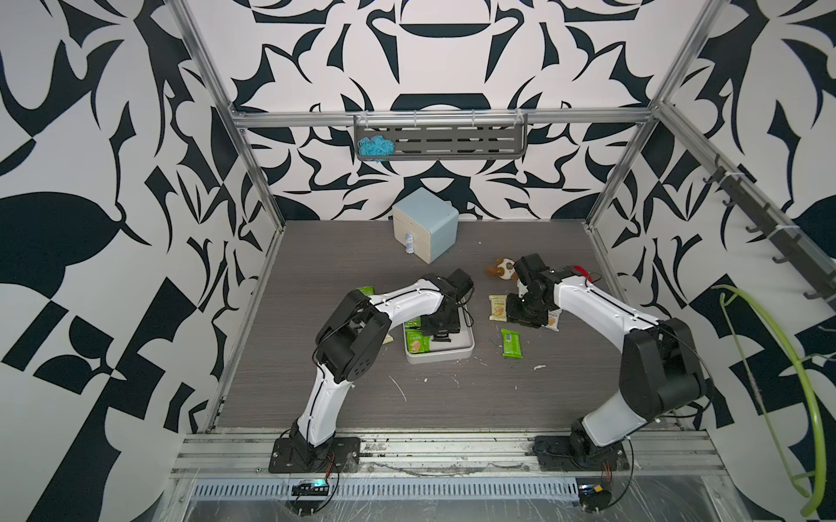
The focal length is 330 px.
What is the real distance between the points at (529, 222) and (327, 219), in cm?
76.6
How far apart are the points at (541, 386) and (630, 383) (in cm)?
40.8
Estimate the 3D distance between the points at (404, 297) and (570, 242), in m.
0.80
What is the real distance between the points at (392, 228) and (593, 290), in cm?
69.3
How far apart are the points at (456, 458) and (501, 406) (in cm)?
16.4
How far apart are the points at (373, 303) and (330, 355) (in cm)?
11.0
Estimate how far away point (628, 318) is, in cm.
51.0
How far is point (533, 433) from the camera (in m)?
0.79
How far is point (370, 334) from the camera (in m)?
0.52
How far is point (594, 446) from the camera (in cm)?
64.2
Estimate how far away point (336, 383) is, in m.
0.54
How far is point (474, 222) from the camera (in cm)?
124.9
